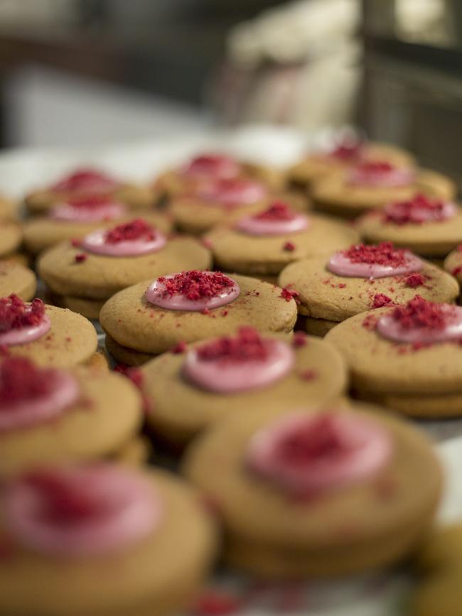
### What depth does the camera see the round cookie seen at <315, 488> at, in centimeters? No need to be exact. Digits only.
30

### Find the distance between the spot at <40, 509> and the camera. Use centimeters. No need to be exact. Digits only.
29

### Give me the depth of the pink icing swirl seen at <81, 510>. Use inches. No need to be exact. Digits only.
11

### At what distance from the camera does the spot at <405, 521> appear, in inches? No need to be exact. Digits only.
12

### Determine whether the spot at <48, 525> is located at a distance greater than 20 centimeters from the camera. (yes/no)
yes

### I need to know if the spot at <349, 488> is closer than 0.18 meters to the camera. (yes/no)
no

